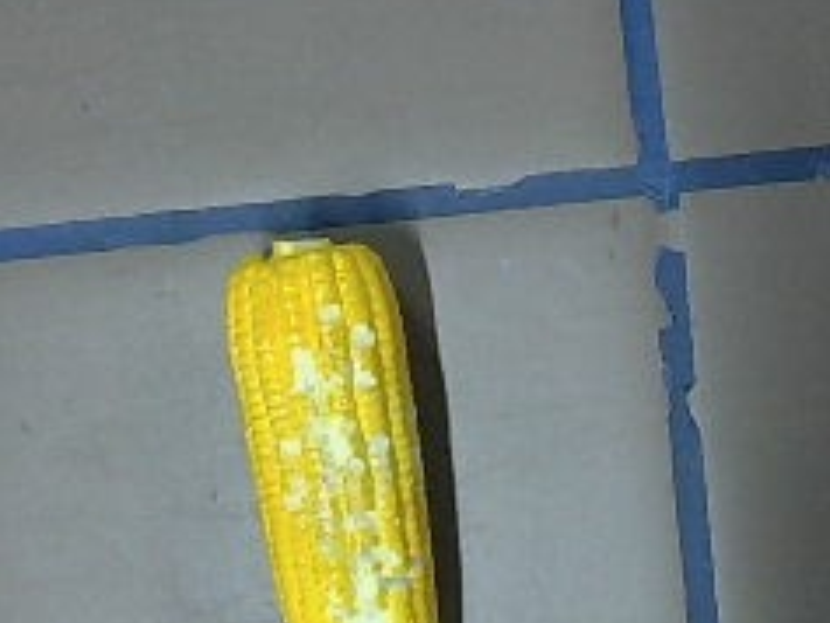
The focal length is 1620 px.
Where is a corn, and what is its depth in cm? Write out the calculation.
Position in the image: (316, 351)
Endpoints: (266, 548), (425, 521)
Apparent size = √((425 - 266)² + (548 - 521)²) = 161 px
True size ≈ 4.7 cm
Distance = focal length × true size / apparent size = 1620 × 4.7 / 161 = 47.3 cm
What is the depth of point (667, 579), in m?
0.517
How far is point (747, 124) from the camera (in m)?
0.497
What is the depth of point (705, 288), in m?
0.504
